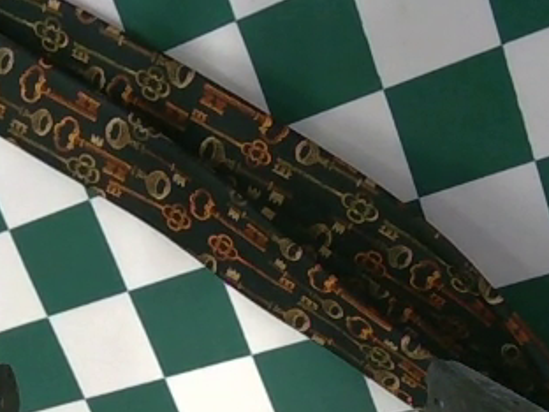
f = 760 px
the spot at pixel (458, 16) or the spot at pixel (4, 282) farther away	The spot at pixel (4, 282).
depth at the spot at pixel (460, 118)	24.7 centimetres.
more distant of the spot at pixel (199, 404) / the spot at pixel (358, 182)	The spot at pixel (199, 404).
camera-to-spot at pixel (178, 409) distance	29.1 centimetres.
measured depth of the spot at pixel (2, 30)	26.6 centimetres.
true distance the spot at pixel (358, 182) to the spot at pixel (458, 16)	5.8 centimetres.
